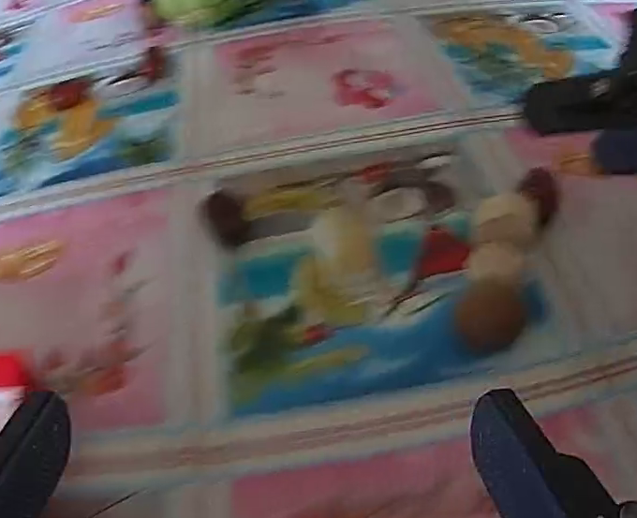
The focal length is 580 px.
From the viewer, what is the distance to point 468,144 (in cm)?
27.4

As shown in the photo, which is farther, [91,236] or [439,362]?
[91,236]

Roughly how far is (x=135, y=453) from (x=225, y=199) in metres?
0.11

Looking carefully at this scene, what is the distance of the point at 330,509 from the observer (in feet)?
0.54

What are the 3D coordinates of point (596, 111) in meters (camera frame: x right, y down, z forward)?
(0.087, -0.045, 0.161)

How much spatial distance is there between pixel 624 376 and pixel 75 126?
12.45 inches

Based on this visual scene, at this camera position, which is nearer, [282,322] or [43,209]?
[282,322]

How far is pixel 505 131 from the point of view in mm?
278

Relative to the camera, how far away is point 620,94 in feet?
0.49

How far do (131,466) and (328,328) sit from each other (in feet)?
0.28

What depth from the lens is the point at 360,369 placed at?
0.651 feet

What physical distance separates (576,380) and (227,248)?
0.490 feet

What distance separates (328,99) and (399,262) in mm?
124

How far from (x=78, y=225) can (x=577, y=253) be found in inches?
8.95

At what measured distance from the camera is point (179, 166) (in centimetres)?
28.3

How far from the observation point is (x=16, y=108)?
13.80 inches

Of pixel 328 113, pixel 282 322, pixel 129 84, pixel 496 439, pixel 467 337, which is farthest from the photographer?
pixel 129 84

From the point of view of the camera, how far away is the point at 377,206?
25.1 centimetres

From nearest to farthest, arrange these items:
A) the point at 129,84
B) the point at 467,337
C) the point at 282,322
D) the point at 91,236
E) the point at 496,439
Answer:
the point at 496,439, the point at 467,337, the point at 282,322, the point at 91,236, the point at 129,84

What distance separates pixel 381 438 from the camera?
0.18 m

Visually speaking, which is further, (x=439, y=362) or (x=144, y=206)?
(x=144, y=206)

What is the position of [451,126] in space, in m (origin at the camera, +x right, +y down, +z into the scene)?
(0.068, -0.067, 0.284)

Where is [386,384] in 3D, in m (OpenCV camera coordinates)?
(0.024, 0.043, 0.193)
